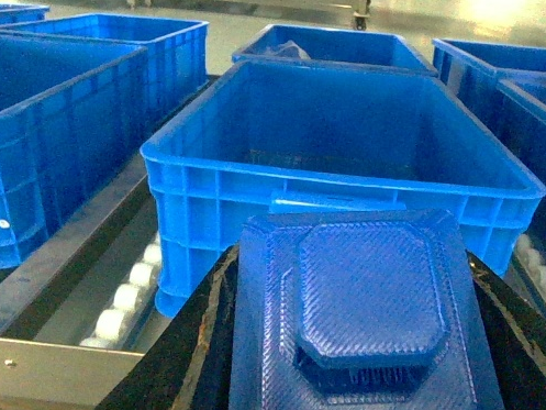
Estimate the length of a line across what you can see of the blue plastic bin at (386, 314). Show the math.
Actual span ≈ 4.1 cm
Edges: (235, 314), (478, 314)
Apparent span = 478 − 235 = 243 px
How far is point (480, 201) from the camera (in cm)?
34.0
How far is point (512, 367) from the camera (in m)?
0.068
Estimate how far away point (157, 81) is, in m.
0.847
